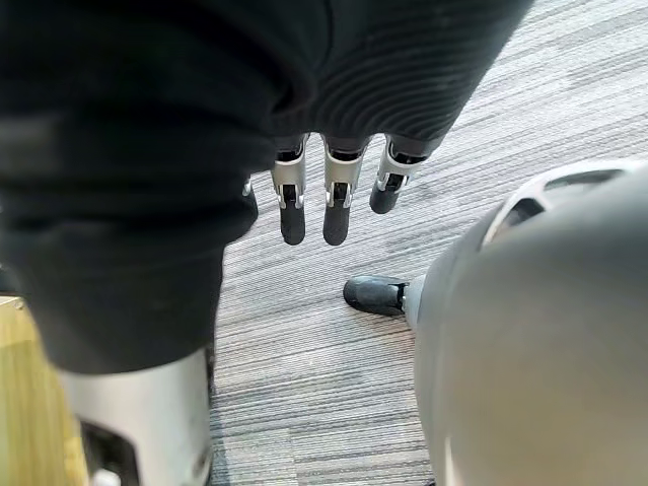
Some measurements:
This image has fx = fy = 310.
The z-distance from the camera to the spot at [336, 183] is 15 cm.
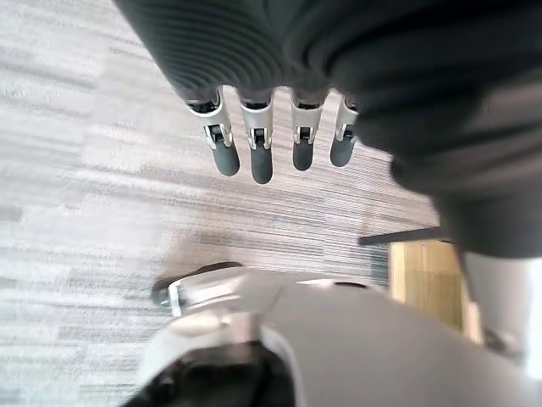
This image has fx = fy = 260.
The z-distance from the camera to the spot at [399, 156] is 7 cm.
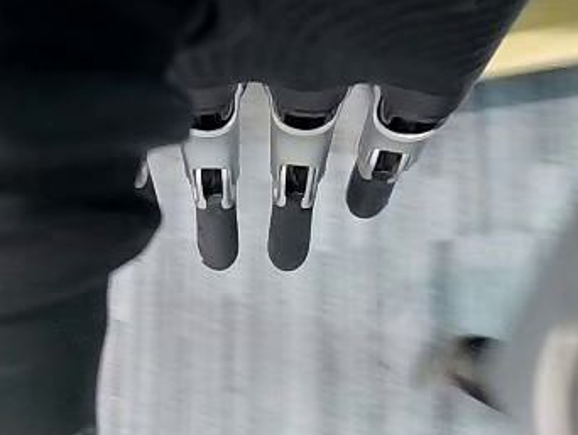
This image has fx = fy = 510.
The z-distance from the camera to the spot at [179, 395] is 63 cm.
